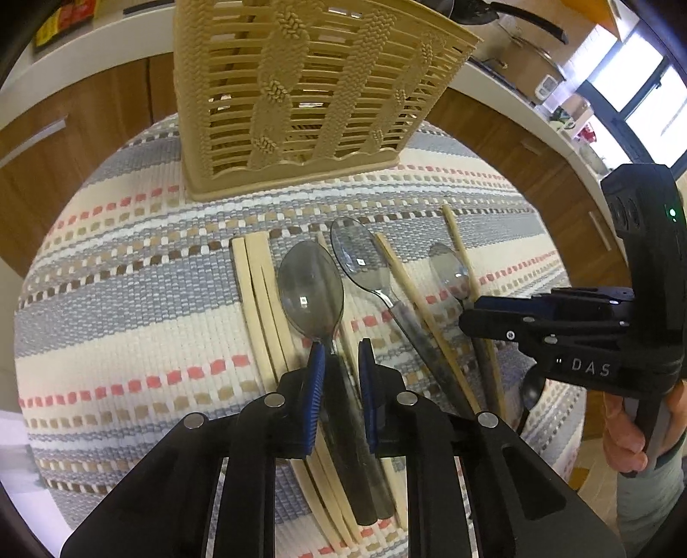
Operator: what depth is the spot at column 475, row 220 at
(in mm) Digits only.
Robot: 236
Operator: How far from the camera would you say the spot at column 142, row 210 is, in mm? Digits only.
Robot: 135
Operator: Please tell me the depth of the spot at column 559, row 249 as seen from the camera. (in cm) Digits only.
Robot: 70.3
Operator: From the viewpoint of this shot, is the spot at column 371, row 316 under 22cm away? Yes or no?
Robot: Yes
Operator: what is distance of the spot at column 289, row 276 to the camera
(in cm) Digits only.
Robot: 14.4
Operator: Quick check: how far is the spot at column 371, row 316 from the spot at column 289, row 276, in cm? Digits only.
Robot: 5.5
